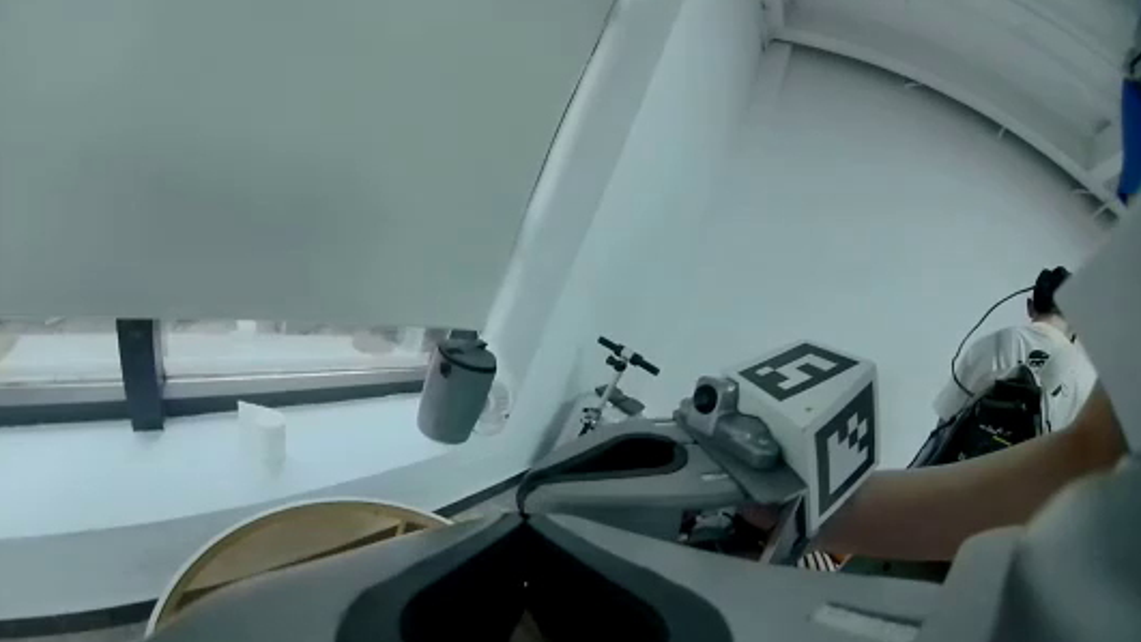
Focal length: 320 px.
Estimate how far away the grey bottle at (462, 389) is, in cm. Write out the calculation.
Real size ≈ 18.1 cm
Edge pixels: (426, 381), (487, 396)
Apparent size = √((487 − 426)² + (396 − 381)²) = 63 px
Depth = focal length × real size / apparent size = 320 × 18.1 / 63 = 91.9 cm
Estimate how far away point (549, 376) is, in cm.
116.3
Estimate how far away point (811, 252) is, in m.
1.342
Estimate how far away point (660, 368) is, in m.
1.839
